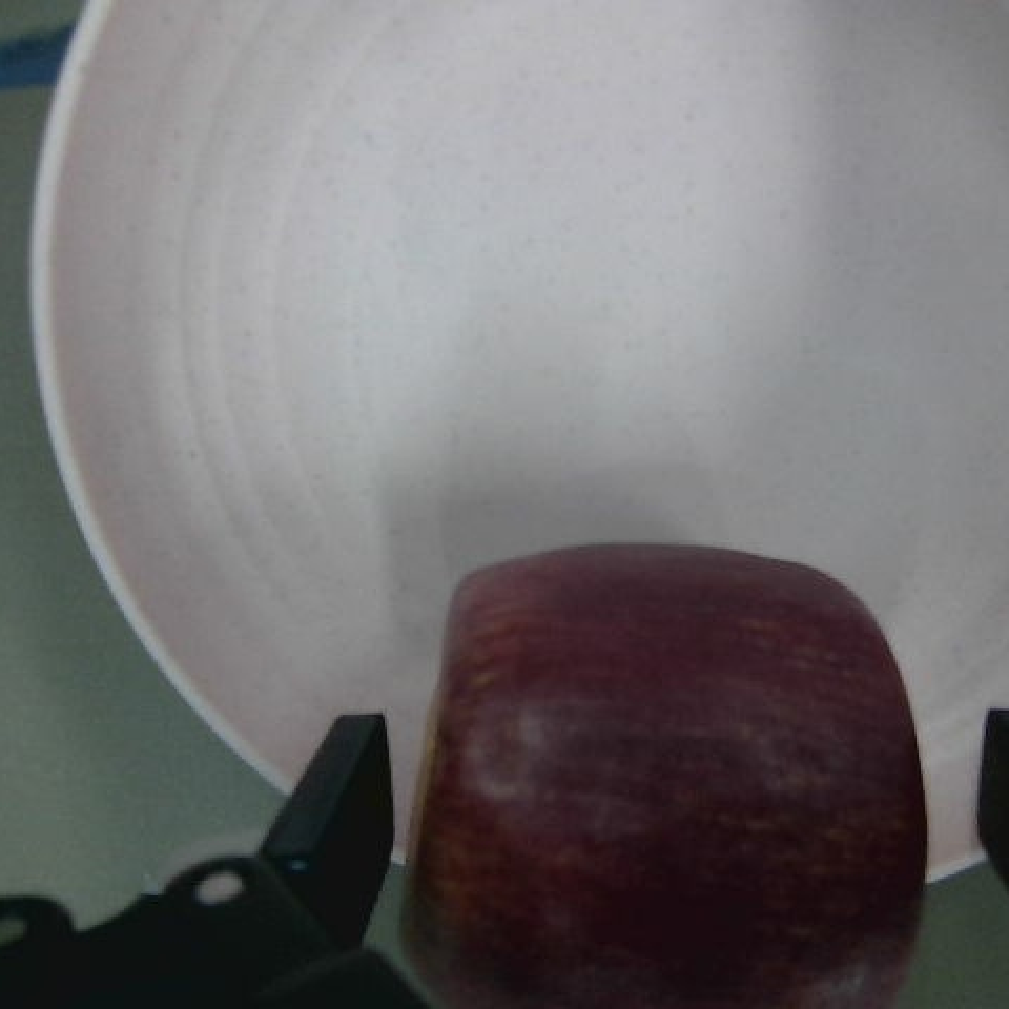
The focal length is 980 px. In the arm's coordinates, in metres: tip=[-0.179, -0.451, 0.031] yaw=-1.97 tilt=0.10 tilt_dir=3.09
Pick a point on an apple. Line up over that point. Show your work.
Apple: pixel (671, 810)
Where the gripper would land: (682, 739)
Error right in the picture: about -0.004 m
Error up in the picture: about 0.017 m, ignoring height (the point only appears below the landing spot because of the viewpoint)
Picture right, in the arm's axes = (cos(yaw), sin(yaw)) = (cos(-1.97), sin(-1.97)) = (-0.389, -0.921)
Picture up, in the arm's axes = (-sin(yaw), cos(yaw)) = (0.921, -0.389)
Move = error right * picture right + error up * picture up = -0.004 * (-0.389, -0.921) + 0.017 * (0.921, -0.389) = (0.017, -0.003) m
New position = tip + move = (-0.179, -0.451) + (0.017, -0.003) = (-0.162, -0.454) m
Length of the move = sqrt(0.017^2 + (-0.003)^2) = 0.017 m
Lined up before the move (within 0.02 m)? 0.017 < 0.02, so yes
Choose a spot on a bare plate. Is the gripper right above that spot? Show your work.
Bare plate: pixel (423, 293)
Where the gripper would land: (682, 739)
Error right in the picture: about -0.040 m
Error up in the picture: about 0.070 m
Picture right, in the arm's axes = (cos(yaw), sin(yaw)) = (cos(-1.97), sin(-1.97)) = (-0.389, -0.921)
Picture up, in the arm's axes = (-sin(yaw), cos(yaw)) = (0.921, -0.389)
Move = error right * picture right + error up * picture up = -0.040 * (-0.389, -0.921) + 0.070 * (0.921, -0.389) = (0.080, 0.010) m
New position = tip + move = (-0.179, -0.451) + (0.080, 0.010) = (-0.099, -0.441) m
Length of the move = sqrt(0.080^2 + 0.010^2) = 0.081 m
Lined up (within 0.02 m)? 0.081 >= 0.02, so no
